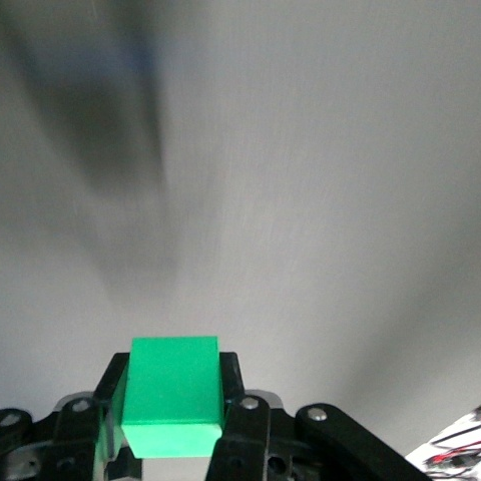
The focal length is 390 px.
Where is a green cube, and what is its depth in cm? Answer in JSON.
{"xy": [171, 420], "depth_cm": 13.3}
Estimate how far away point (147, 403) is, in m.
0.137
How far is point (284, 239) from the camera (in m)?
0.225
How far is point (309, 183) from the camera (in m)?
0.196
